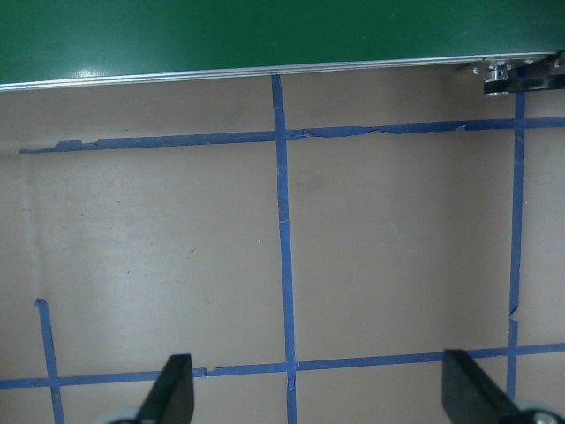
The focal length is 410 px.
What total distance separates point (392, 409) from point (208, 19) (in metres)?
0.43

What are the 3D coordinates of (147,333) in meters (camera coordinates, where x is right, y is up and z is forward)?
(-0.142, -0.126, 0.427)

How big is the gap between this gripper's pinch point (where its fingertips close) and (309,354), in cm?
29.3

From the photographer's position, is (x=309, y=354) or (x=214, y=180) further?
(x=309, y=354)

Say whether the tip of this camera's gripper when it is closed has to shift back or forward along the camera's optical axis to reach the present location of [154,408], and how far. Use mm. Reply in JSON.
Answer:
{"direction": "back", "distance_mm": 50}

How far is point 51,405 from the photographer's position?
0.43 meters

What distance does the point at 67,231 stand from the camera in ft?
1.34

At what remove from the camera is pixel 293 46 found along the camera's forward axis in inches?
12.65

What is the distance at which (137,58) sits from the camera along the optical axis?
12.55 inches

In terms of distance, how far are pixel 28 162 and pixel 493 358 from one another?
522 millimetres

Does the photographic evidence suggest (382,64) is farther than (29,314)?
No

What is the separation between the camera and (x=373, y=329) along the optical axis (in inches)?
17.17

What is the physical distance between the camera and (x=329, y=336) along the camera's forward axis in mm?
436

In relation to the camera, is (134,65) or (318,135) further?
(318,135)

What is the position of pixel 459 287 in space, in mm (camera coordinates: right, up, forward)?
(185, -80, 433)

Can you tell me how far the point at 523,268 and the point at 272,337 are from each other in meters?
0.27

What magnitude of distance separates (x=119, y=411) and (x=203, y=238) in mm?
211

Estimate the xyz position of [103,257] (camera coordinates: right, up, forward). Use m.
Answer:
(-0.182, -0.046, 0.414)

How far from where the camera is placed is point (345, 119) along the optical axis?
40.2 centimetres

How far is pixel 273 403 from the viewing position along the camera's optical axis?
44.4 cm

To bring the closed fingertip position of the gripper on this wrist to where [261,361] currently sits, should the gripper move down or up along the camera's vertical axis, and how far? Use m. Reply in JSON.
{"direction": "down", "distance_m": 0.102}

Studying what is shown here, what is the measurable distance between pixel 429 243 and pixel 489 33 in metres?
0.20

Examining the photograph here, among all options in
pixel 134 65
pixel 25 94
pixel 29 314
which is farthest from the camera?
pixel 29 314

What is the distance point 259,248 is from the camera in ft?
1.37

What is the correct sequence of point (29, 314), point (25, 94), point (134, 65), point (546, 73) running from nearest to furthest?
point (134, 65) → point (546, 73) → point (25, 94) → point (29, 314)

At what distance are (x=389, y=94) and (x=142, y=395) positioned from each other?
1.321ft

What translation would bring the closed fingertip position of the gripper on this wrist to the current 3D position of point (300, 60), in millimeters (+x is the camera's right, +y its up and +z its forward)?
(1, 177, 162)
